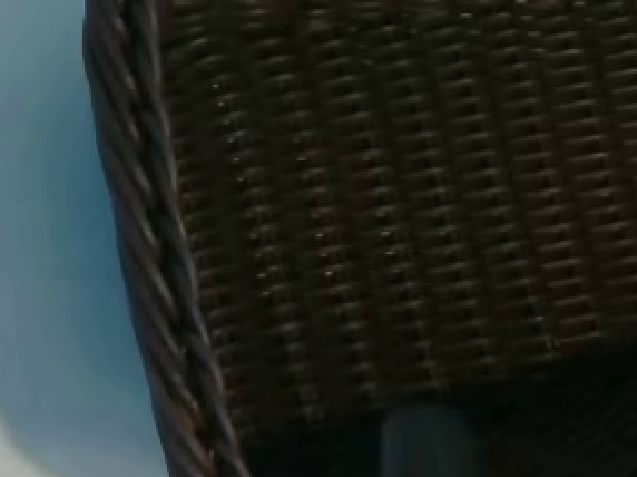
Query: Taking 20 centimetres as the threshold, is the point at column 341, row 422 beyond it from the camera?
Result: Yes
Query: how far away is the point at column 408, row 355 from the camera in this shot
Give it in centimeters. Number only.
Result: 35.8
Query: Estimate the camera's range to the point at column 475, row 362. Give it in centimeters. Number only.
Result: 36.7
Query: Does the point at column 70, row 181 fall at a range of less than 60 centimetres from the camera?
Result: Yes
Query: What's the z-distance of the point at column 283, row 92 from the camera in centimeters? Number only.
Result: 35.4
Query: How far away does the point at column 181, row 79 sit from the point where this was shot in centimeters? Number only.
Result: 33.9
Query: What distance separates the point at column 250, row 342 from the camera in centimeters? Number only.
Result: 33.7
